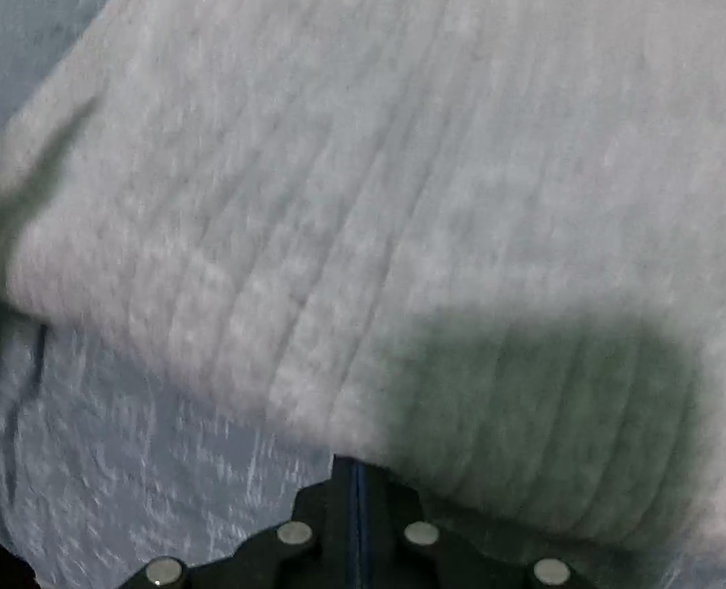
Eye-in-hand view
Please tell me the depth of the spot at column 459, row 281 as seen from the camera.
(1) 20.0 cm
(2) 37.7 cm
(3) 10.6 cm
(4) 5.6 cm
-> 3
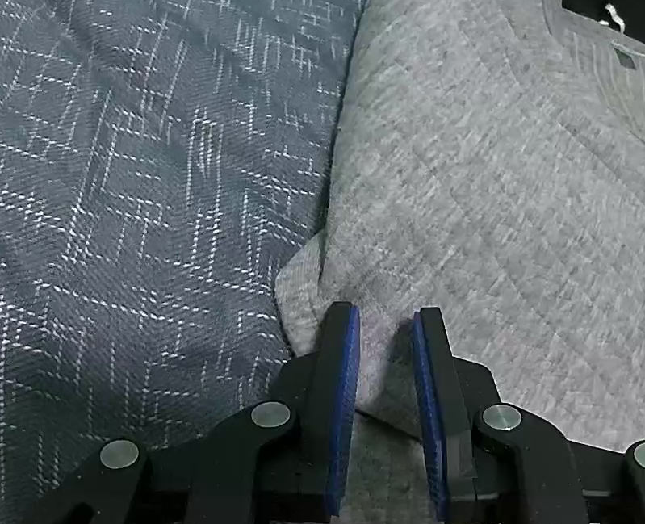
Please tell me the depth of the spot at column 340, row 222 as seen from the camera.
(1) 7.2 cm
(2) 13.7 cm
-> 2
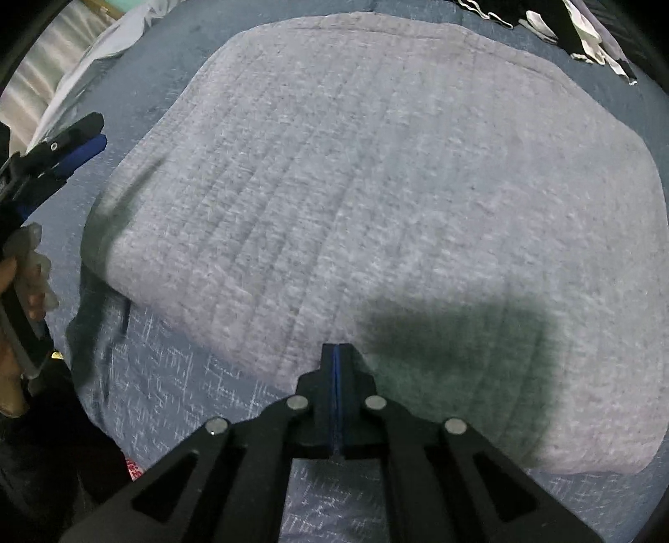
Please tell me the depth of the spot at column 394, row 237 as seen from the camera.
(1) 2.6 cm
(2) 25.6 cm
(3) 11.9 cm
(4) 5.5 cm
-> 3
